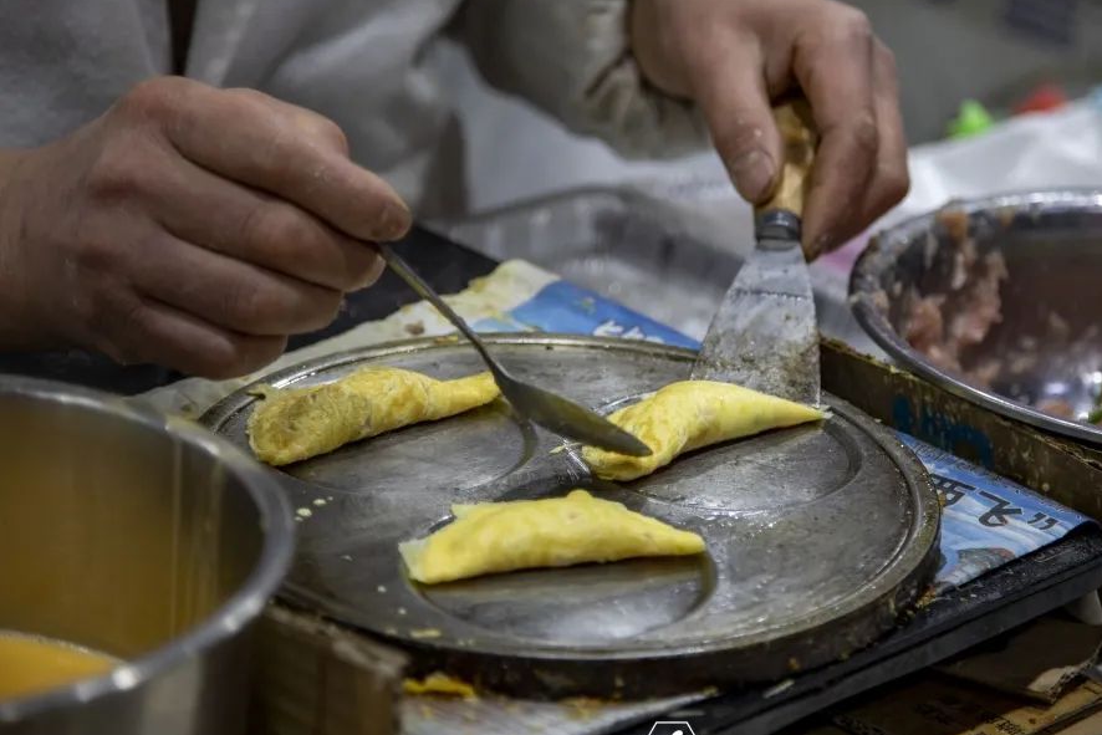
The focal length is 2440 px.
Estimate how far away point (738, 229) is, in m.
1.234
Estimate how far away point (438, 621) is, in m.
0.771
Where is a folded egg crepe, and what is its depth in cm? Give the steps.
Pixel: (355, 411)
Edge pixels: (248, 432), (491, 381)
Span in the image = √((491 - 248)² + (432 - 381)²) = 248 px
True span ≈ 8.9 cm
Distance from the camera = focal length · true span / span in the image = 2440 · 8.9 / 248 = 87.6 cm
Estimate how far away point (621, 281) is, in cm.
120.0
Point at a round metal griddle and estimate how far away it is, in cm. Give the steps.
Pixel: (611, 619)
Edge pixels: (203, 422), (934, 561)
Span in the image = √((934 - 203)² + (561 - 422)²) = 744 px
True span ≈ 25.0 cm
Distance from the camera = focal length · true span / span in the image = 2440 · 25.0 / 744 = 82.0 cm
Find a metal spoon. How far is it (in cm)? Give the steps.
Pixel: (530, 393)
Edge pixels: (379, 248), (648, 455)
Span in the image = √((648 - 379)² + (455 - 248)²) = 339 px
True span ≈ 12.1 cm
Distance from the camera = focal length · true span / span in the image = 2440 · 12.1 / 339 = 87.1 cm
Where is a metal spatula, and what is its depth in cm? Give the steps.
Pixel: (771, 289)
Edge pixels: (758, 391), (801, 101)
Span in the image = √((801 - 758)² + (391 - 101)²) = 293 px
True span ≈ 11.7 cm
Distance from the camera = focal length · true span / span in the image = 2440 · 11.7 / 293 = 97.4 cm
